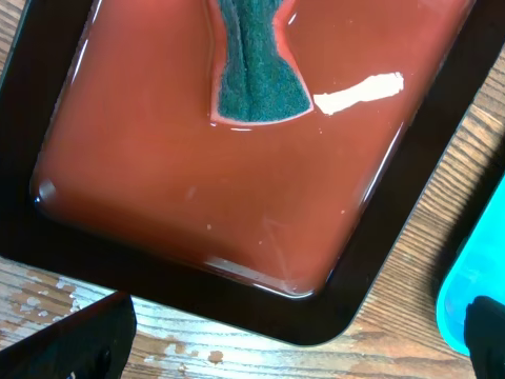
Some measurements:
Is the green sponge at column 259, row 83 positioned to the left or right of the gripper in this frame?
left
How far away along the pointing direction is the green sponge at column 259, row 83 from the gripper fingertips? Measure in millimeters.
92
